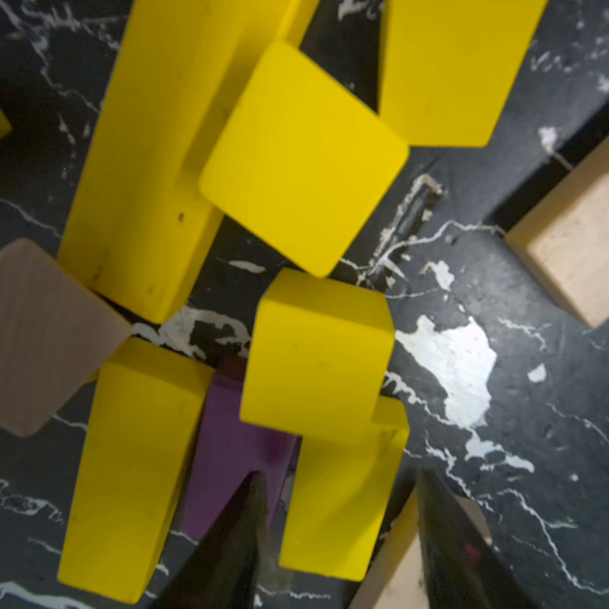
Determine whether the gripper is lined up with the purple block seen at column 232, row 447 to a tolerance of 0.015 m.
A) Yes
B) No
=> B
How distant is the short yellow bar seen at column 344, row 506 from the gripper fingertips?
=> 1.5 cm
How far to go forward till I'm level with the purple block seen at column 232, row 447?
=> 0.9 cm
